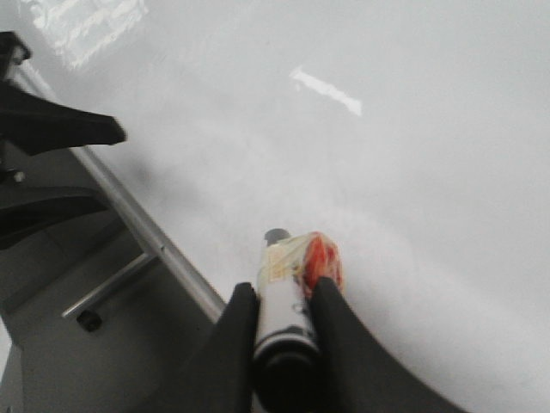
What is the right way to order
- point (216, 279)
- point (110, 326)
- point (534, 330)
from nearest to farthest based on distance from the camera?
point (534, 330)
point (216, 279)
point (110, 326)

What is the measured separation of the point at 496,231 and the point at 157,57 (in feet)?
0.987

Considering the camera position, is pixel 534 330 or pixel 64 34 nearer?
pixel 534 330

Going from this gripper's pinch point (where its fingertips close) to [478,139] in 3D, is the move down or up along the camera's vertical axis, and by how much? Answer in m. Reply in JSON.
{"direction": "up", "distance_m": 0.061}

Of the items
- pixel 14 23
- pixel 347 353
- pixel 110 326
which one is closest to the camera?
pixel 347 353

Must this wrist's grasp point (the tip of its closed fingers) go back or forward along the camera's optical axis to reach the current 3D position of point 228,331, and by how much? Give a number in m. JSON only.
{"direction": "back", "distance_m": 0.032}

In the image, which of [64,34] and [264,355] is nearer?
[264,355]

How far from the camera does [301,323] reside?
0.087m

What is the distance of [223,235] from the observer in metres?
0.327

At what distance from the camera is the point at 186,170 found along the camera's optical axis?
0.352 metres

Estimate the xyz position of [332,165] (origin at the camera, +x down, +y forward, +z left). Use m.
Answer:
(-0.020, 0.265, -0.034)

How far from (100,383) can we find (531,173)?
98.0 centimetres

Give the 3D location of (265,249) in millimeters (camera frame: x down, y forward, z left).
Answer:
(18, 146, 4)

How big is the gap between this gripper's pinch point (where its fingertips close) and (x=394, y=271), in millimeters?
143

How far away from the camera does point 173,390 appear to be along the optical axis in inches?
2.65

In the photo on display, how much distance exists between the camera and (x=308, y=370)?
7.3 centimetres

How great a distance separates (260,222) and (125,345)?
850mm

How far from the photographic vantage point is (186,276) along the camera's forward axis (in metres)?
0.353

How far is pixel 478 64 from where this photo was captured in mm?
210

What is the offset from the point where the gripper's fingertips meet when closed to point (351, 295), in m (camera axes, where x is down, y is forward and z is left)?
(0.029, 0.145, -0.045)

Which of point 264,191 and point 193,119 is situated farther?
point 193,119

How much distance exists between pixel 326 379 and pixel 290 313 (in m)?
0.023

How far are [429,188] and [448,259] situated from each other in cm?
3.9

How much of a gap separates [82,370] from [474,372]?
36.44 inches

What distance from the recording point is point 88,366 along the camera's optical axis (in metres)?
0.946

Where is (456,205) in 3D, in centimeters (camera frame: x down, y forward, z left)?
(0.4, 22.0, -9.3)

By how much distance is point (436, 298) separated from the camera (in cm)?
23.0
